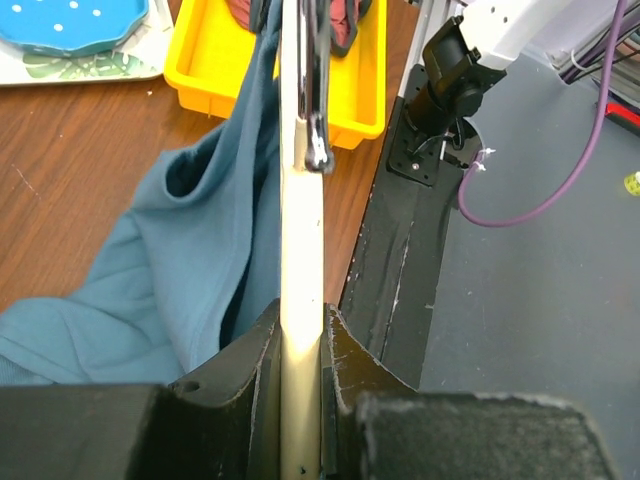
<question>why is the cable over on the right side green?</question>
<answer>the cable on the right is actually purple, not green.</answer>
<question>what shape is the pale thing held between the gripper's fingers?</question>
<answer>a long, straight bar</answer>
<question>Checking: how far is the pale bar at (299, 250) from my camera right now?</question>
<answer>11.0 centimeters.</answer>
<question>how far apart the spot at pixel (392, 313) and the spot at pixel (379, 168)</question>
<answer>19.0 centimeters.</answer>
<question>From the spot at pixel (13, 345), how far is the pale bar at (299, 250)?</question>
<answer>31.5 centimeters.</answer>
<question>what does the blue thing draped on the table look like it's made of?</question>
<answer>soft fabric</answer>
